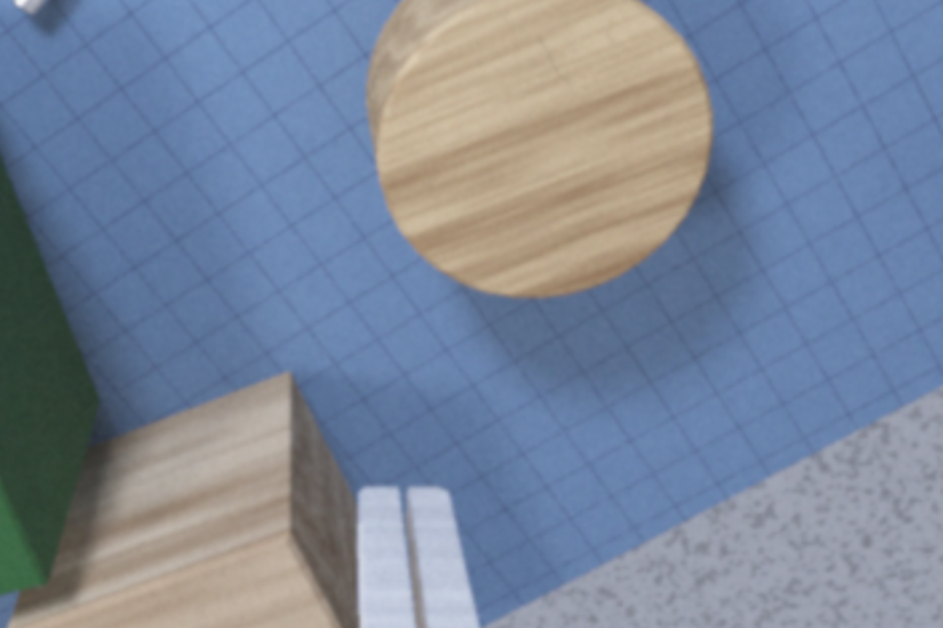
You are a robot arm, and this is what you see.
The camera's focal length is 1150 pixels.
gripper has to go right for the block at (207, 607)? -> no
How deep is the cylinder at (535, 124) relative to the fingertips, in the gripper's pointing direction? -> 100mm ahead.
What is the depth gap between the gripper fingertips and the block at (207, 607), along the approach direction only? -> Roughly 71mm ahead of the tips.
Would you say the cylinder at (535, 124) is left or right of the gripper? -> Right, judging by the image.
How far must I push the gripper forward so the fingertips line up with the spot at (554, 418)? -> That'd be 130mm.
